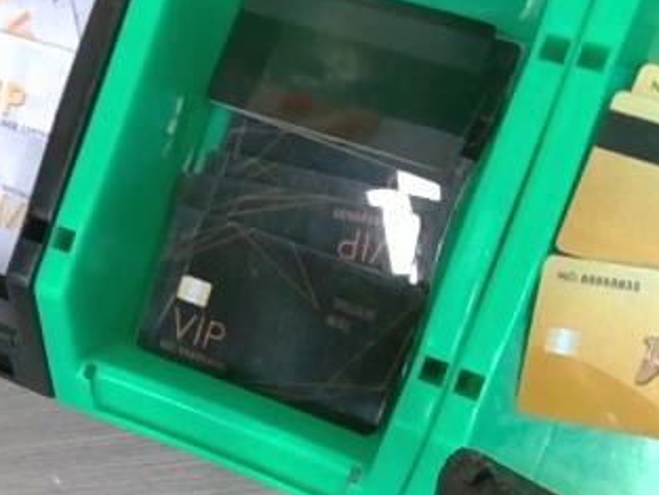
Which has the lower depth value, point 638,154 or point 436,369? Answer in a sentence.
Checking point 638,154 against point 436,369, the one with less depth is point 436,369.
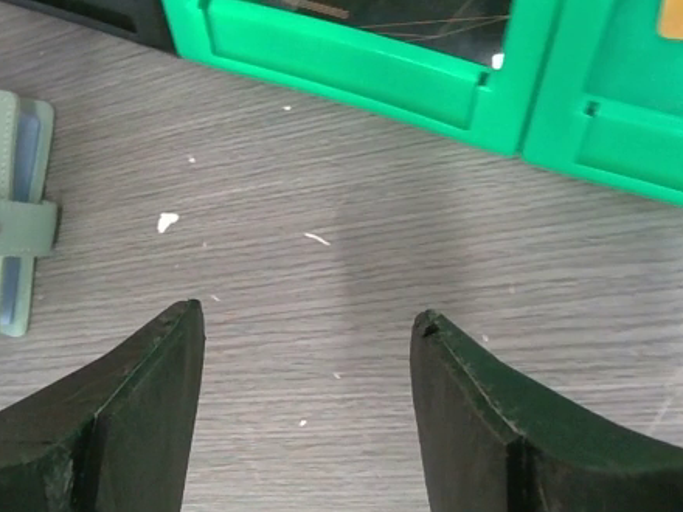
Which has the lower depth value, point 429,323 or point 103,145? Answer in a sentence.
Checking point 429,323 against point 103,145, the one with less depth is point 429,323.
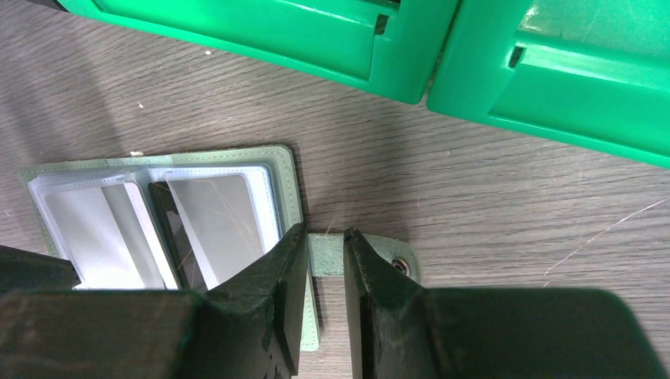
Which has the lower depth value, point 75,168 or point 614,148? Answer in a sentence.
Checking point 75,168 against point 614,148, the one with less depth is point 614,148.
